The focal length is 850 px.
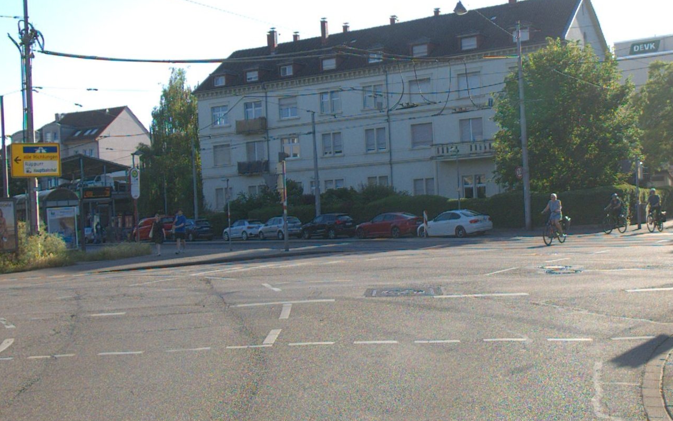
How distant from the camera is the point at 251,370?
26.1 ft

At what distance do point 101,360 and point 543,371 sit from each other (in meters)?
4.54

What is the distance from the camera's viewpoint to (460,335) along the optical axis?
949 cm

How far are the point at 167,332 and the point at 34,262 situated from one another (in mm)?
23337

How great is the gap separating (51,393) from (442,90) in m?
63.5

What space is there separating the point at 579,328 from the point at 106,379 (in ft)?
17.4

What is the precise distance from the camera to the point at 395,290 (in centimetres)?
1437

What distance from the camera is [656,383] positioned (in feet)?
23.0

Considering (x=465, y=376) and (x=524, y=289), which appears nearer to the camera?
(x=465, y=376)

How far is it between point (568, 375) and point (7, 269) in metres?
28.2

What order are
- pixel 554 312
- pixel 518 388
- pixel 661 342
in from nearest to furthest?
pixel 518 388 < pixel 661 342 < pixel 554 312

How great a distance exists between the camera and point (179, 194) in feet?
248

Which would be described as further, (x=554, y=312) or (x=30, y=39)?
(x=30, y=39)

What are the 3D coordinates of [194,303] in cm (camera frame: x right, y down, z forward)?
(-228, 142, 1381)

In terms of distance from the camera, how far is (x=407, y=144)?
70832 millimetres

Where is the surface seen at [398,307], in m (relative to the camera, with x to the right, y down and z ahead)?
(0.88, 1.31, 12.03)

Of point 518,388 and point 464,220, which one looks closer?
point 518,388

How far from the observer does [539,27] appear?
66.3 m

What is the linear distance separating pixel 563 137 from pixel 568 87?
3.54 m

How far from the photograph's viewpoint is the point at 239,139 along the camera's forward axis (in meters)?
80.2

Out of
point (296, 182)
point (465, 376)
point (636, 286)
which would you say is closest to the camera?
point (465, 376)

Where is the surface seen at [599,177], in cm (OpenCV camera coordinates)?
(1481, -180, 4711)

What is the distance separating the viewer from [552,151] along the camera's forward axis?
47.2 meters
